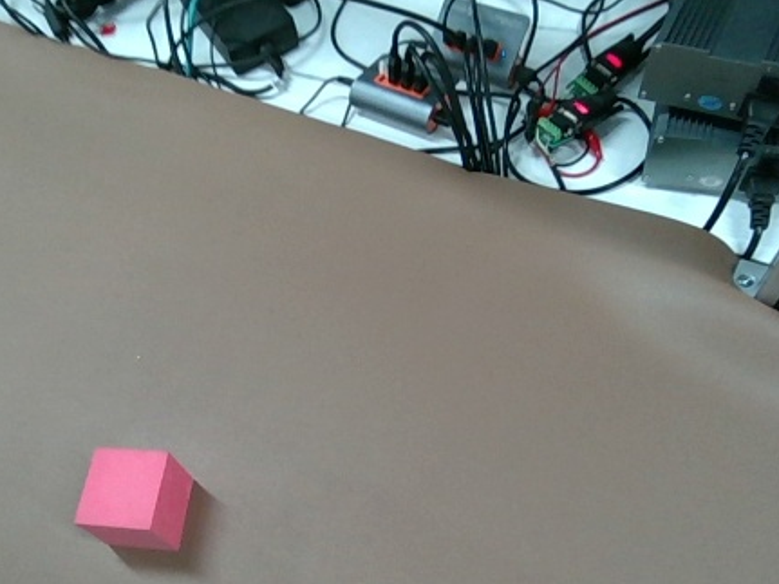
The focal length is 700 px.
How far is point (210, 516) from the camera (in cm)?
54.3
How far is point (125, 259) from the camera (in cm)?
68.1
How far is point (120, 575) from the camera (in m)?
0.533
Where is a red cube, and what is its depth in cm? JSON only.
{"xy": [132, 494], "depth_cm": 49.6}
